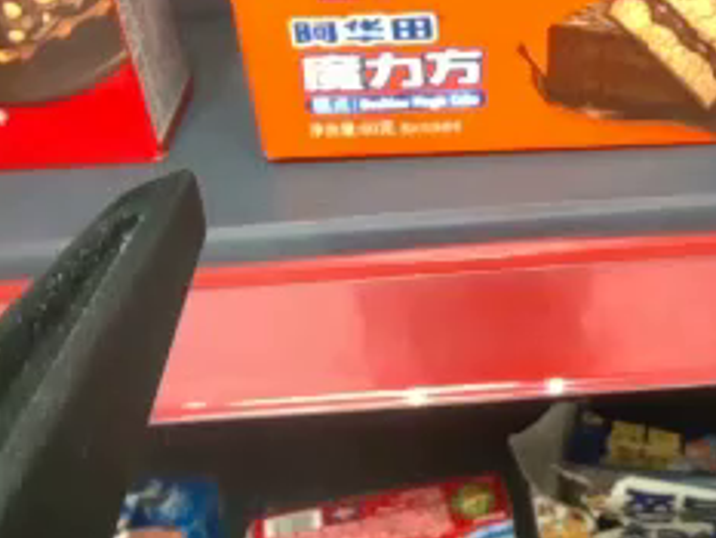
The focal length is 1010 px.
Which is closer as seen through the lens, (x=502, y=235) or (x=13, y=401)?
(x=13, y=401)

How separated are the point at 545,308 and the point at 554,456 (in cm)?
24.9

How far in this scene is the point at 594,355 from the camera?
26.1 cm

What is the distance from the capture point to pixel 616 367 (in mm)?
262

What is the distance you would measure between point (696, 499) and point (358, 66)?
0.312 meters

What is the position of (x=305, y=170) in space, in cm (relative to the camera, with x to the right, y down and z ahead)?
(-1.3, -2.6, 27.8)

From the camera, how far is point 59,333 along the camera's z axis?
0.345ft

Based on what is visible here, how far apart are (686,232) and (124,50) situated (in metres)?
0.152

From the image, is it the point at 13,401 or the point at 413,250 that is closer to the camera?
the point at 13,401

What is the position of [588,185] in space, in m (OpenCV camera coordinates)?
(0.061, -0.022, 0.258)

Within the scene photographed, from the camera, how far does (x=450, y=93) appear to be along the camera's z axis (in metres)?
0.262

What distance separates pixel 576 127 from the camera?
0.266 m

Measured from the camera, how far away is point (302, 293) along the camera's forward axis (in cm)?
25.6

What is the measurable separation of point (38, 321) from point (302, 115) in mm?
172

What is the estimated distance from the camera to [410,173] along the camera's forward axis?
10.68 inches

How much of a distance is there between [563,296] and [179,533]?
33.0 cm

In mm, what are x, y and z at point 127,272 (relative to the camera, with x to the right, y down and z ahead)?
(-24, 0, 111)

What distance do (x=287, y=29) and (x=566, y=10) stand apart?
0.069 m

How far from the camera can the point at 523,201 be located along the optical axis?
0.257m

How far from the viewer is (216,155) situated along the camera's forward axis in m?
0.288
